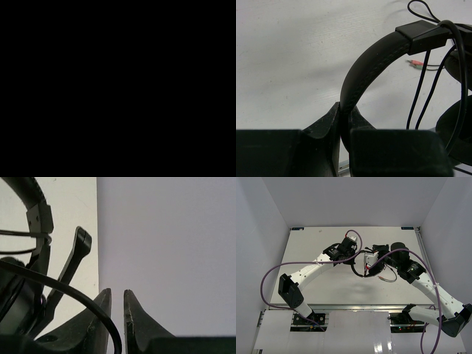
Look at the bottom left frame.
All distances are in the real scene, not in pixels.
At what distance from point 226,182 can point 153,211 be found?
0.189 m

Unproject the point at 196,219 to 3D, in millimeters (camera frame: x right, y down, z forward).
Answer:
(194, -113, 585)

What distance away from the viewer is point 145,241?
2.148 ft

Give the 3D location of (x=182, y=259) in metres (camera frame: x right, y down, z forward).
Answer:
(0.166, -0.016, 0.614)

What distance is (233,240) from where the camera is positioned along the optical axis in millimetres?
550

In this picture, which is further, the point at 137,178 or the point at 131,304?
the point at 137,178

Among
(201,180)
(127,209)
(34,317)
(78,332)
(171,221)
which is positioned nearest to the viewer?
(78,332)

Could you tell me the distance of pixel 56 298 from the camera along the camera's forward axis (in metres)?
0.187

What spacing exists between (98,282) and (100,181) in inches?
11.72

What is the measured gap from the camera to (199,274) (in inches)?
23.53

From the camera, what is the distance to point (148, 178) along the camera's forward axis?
2.067 ft

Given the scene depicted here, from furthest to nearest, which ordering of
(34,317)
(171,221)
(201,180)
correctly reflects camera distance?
(171,221)
(201,180)
(34,317)

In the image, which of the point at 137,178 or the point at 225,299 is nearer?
the point at 225,299

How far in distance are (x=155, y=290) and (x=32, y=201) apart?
49.8cm

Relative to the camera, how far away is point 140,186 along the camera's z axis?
643mm

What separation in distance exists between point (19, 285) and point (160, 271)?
50.9cm

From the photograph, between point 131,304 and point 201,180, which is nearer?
point 131,304

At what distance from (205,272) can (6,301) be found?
0.519 meters

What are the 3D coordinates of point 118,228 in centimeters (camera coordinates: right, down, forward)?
(0.2, -10.6, 68.7)

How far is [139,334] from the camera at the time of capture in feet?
0.261

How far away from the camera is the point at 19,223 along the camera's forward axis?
0.467m

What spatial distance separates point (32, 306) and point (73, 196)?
47.4cm

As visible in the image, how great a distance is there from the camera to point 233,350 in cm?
3.4
